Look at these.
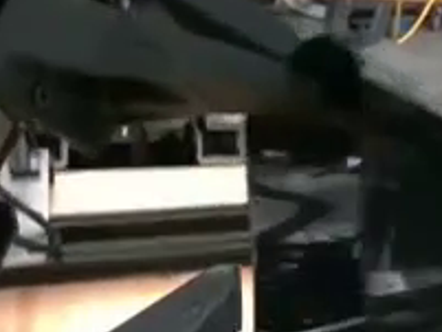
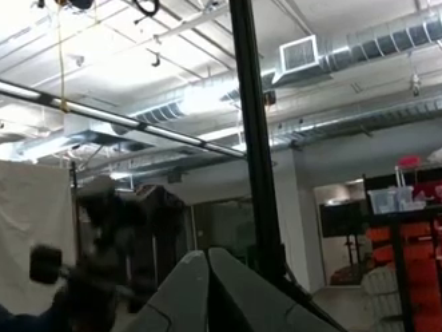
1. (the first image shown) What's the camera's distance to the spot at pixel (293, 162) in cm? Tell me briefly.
Looks like 15.9 cm.
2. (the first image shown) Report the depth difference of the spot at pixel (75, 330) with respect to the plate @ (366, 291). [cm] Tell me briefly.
It's 36.1 cm deeper.
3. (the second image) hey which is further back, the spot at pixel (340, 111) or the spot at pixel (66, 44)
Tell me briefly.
It would be the spot at pixel (340, 111).
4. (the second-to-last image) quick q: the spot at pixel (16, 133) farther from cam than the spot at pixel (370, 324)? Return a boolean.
true
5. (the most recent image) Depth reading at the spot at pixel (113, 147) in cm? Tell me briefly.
Its depth is about 519.8 cm.
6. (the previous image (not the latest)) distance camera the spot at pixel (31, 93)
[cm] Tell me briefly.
Looks like 17.6 cm.
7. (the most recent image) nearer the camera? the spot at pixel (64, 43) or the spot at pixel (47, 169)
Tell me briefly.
The spot at pixel (47, 169).
